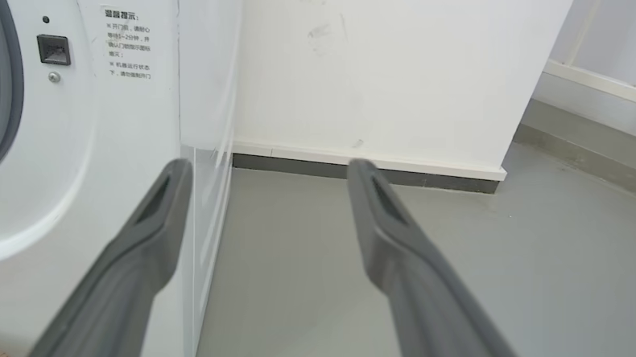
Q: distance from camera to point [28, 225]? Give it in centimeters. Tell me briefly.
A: Approximately 36.3 cm.
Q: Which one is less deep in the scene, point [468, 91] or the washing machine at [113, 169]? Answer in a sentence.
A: Pretty sure it's the washing machine at [113, 169].
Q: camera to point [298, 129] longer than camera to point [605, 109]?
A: No.
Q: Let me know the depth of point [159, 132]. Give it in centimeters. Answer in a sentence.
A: It's roughly 29.5 cm from the lens.
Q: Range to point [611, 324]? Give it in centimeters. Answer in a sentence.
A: The depth is 80.1 cm.
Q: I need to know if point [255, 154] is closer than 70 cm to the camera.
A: No.
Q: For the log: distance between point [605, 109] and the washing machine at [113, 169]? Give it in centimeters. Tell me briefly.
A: roughly 164.8 cm
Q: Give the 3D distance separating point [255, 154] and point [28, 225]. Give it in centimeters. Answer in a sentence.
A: The distance is about 66.9 cm.
